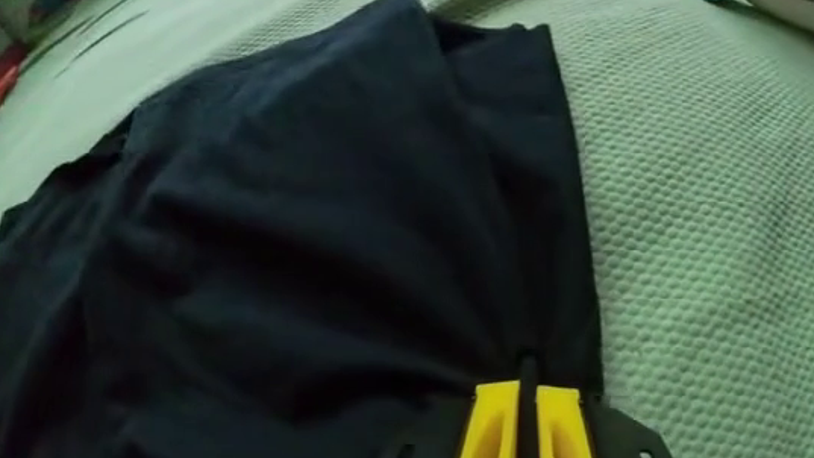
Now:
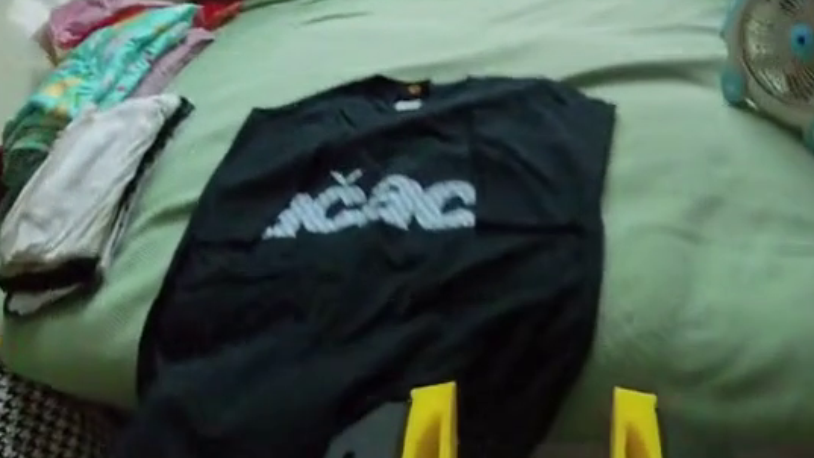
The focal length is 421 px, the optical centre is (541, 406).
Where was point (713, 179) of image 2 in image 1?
[760, 157]
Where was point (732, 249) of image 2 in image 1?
out of view
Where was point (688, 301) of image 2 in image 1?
[795, 456]
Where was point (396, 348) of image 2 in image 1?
out of view
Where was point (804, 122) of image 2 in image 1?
out of view
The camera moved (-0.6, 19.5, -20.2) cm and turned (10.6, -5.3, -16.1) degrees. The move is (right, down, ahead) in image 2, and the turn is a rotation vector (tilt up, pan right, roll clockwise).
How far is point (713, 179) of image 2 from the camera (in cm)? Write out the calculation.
In image 1: (760, 157)
Lens distortion: too large to triangulate
Depth by eye ≈ 43.1 cm
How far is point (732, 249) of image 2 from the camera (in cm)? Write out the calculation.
In image 1: out of view, so can't triangulate
Depth by eye ≈ 40.1 cm
